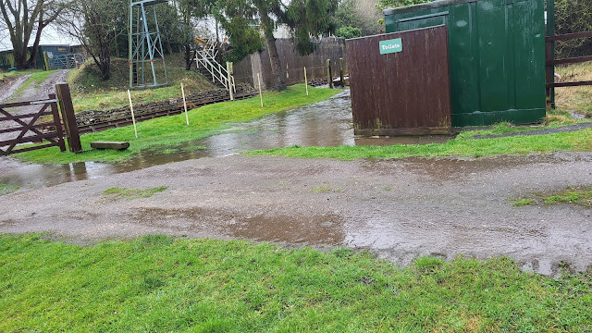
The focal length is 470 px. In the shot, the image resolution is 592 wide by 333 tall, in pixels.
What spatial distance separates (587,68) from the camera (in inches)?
559

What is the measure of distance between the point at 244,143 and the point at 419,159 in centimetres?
557

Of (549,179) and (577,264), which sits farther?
(549,179)

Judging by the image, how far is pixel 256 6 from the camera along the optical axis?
79.9 ft

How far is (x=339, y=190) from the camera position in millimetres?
6422

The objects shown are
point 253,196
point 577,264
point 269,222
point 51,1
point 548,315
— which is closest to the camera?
point 548,315

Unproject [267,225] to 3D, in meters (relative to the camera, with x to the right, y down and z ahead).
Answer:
(-0.32, 0.66, 5.28)

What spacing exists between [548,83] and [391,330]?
9.10 meters

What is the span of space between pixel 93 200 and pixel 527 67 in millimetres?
8714

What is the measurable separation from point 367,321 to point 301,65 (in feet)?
109

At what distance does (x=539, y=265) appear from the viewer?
3.60 meters

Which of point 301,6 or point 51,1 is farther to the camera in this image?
point 51,1

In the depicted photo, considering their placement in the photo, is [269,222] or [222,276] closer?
[222,276]

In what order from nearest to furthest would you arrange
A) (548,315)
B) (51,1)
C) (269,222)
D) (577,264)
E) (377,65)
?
(548,315)
(577,264)
(269,222)
(377,65)
(51,1)

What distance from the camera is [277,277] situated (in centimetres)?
387

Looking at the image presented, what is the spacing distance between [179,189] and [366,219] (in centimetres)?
363

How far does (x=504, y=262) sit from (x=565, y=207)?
4.99 feet

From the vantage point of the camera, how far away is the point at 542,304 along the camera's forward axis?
3.10 metres

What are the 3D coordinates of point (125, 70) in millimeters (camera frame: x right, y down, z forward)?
(-11154, -6257, 30828)

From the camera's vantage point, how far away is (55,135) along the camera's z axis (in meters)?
13.4

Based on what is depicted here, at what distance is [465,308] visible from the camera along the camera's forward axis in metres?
3.18

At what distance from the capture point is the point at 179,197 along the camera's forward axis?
702cm

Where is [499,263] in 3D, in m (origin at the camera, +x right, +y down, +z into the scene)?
(1.59, 0.76, 3.69)
